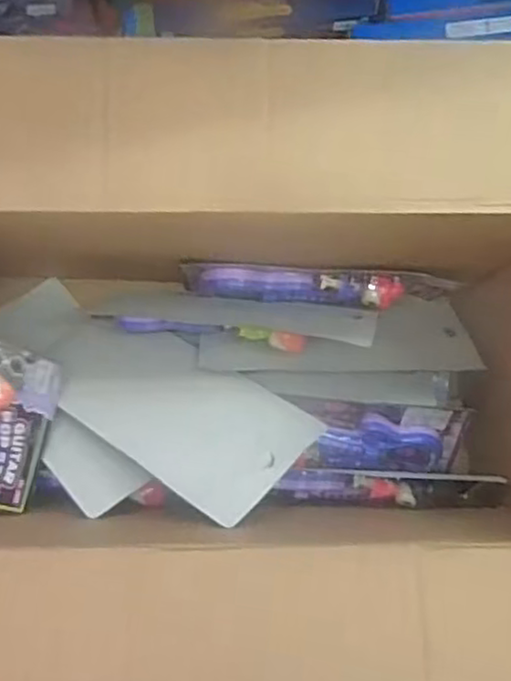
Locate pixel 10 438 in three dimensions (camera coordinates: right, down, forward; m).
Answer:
(-0.243, 0.099, 0.671)

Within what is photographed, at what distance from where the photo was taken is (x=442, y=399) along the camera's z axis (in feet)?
2.78

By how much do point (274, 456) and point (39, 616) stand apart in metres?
0.26

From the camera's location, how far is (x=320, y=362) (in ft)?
2.74

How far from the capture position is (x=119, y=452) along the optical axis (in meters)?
0.70

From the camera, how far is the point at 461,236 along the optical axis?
2.386 ft

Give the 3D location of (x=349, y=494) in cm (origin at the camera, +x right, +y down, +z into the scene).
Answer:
(10.4, 17.3, 75.9)

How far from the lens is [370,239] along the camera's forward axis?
2.469 feet

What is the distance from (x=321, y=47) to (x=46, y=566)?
1.510ft

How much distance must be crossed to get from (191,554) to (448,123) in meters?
0.40

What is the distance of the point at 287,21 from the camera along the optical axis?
91.4cm

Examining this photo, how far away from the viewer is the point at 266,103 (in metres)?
0.56

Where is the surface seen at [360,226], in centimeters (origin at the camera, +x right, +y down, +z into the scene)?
(11.2, -11.9, 74.8)

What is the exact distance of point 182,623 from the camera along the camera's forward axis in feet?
1.65

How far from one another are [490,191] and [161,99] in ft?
0.90

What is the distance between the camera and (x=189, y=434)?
2.336 feet

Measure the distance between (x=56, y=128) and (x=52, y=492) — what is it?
35.4 centimetres
